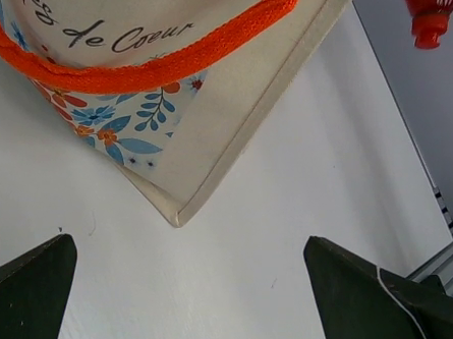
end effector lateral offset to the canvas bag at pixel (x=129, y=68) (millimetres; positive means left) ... 37
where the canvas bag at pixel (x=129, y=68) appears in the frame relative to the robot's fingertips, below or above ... above
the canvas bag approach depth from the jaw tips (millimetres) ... 118
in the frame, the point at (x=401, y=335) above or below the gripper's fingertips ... below
